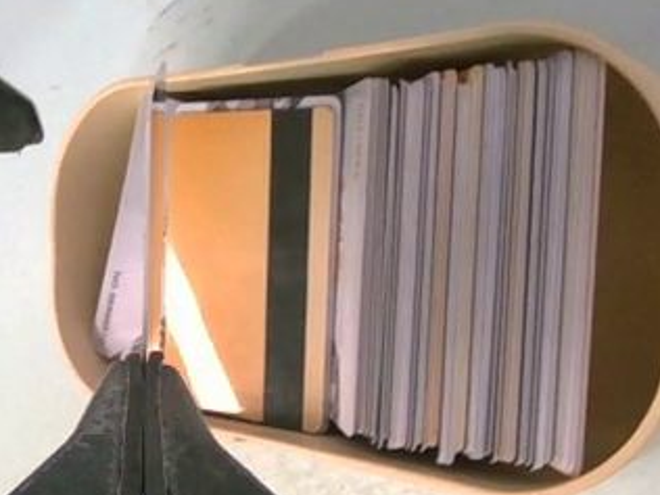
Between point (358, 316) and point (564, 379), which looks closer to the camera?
point (564, 379)

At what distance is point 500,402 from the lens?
0.20 m

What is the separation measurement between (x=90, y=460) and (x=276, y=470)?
0.20 metres

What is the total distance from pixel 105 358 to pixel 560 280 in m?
0.15

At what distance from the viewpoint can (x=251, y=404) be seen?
9.83 inches

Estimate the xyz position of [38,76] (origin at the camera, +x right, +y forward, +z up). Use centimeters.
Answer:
(-11.9, 35.7, 7.1)

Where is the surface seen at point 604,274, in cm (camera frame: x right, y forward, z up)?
(5.3, 19.2, -0.6)

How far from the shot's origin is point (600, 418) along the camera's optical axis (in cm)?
19.2

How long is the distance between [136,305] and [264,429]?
62 millimetres

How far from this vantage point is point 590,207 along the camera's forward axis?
0.19m

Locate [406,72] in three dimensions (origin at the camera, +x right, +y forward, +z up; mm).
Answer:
(17, 226, 42)

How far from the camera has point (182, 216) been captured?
0.26 metres

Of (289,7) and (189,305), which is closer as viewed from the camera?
(189,305)

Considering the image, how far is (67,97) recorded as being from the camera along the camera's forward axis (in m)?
0.35

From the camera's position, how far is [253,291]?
249 mm

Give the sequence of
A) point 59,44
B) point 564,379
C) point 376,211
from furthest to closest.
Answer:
point 59,44 > point 376,211 > point 564,379

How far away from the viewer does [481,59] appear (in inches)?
8.35

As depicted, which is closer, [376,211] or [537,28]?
[537,28]

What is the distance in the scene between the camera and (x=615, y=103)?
0.627 feet

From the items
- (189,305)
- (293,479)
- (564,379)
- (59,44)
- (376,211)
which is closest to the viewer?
(564,379)

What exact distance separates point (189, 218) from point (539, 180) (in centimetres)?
10.5

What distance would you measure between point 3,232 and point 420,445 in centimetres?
23.4

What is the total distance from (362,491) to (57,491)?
0.641 ft
